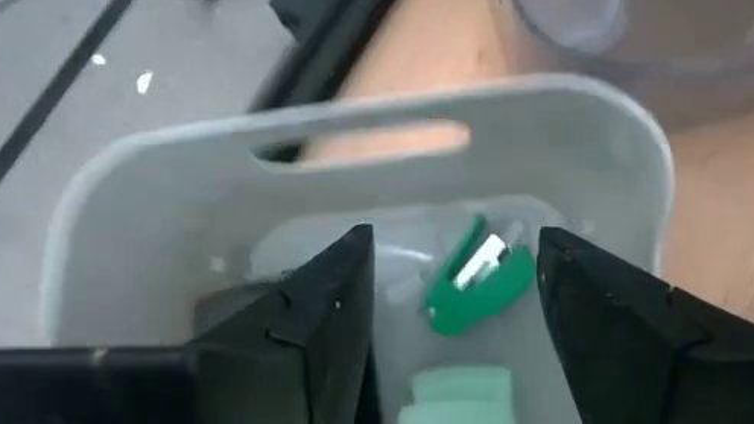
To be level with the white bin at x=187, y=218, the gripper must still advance 0.036 meters.
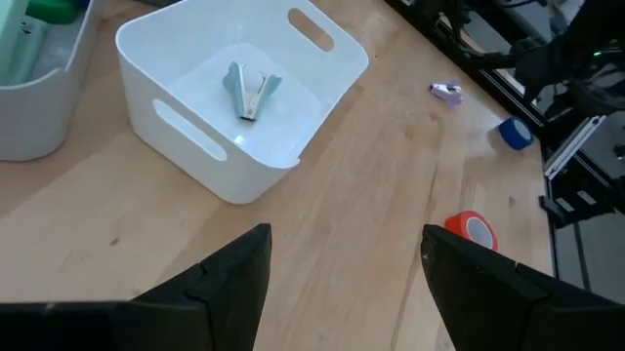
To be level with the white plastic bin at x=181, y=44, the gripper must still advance 0.183 meters.
